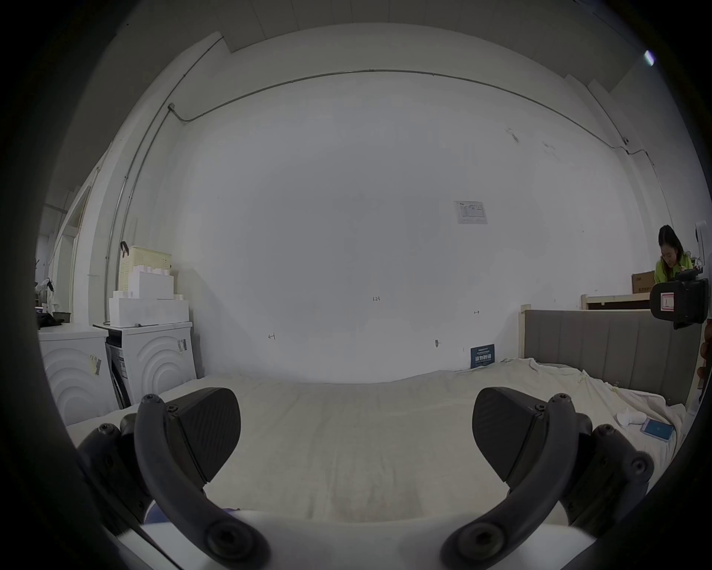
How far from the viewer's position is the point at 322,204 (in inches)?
49.01

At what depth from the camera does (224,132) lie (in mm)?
1359

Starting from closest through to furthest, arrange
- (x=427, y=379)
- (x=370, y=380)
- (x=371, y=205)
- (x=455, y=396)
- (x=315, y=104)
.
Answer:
(x=455, y=396) < (x=427, y=379) < (x=370, y=380) < (x=371, y=205) < (x=315, y=104)

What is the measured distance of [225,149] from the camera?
1337 mm

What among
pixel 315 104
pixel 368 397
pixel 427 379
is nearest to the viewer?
pixel 368 397

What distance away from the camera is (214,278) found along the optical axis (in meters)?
1.26

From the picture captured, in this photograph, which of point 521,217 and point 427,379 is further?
point 521,217

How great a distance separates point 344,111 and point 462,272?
150.7 cm

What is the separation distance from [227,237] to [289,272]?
0.56m

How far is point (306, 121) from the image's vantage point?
1.31m

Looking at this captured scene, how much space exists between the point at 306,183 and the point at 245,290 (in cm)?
80.7

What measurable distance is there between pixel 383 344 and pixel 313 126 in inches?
64.76

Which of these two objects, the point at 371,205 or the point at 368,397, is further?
the point at 371,205

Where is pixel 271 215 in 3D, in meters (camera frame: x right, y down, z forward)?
(-0.558, -0.463, 1.260)

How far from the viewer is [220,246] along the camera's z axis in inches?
49.98

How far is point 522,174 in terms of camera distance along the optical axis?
47.13 inches

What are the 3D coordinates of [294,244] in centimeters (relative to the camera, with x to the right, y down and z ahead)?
(-37.9, -25.0, 123.6)

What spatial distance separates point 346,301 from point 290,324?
1.182 feet

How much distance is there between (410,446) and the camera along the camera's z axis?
48.1cm

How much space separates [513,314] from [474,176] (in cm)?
99.0

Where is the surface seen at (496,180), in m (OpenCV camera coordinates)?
(1.035, -0.780, 1.203)

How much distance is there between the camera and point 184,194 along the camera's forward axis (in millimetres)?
1334

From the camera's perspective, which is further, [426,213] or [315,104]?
[315,104]
